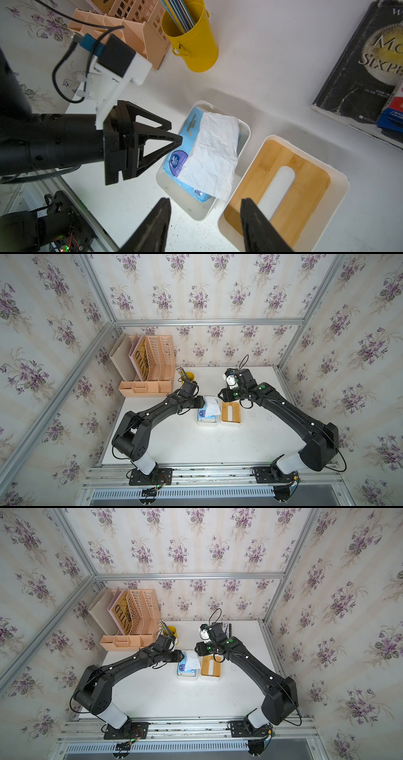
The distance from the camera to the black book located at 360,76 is 24 cm.
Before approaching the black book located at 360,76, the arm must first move 27 cm right and 5 cm up.
